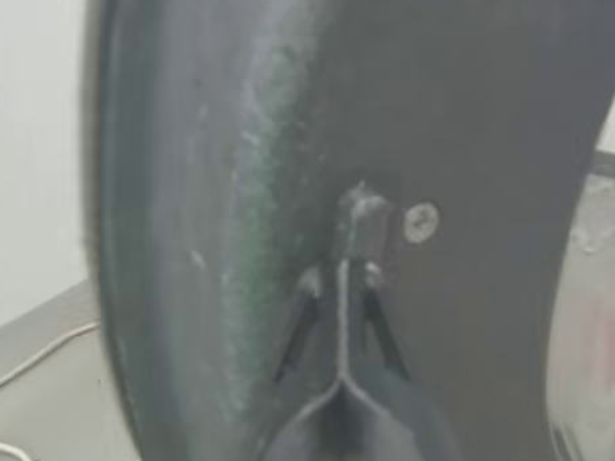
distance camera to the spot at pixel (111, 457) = 0.794 m
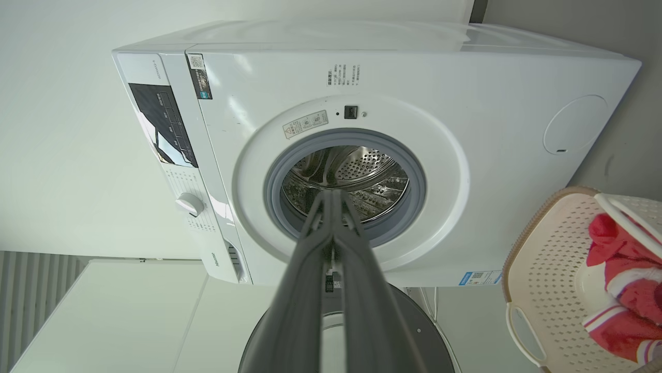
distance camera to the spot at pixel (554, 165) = 0.477 m
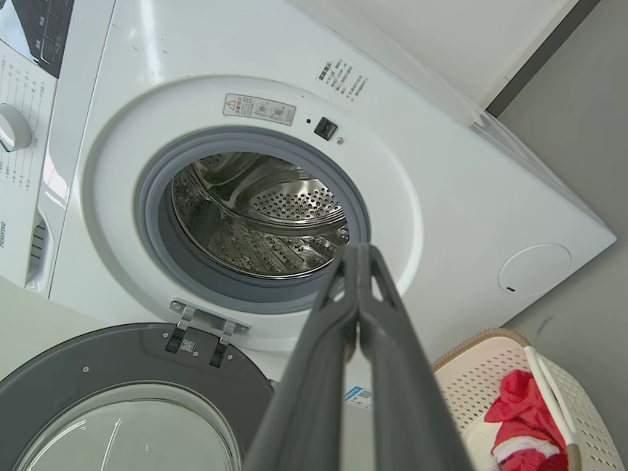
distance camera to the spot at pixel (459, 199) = 0.466 m
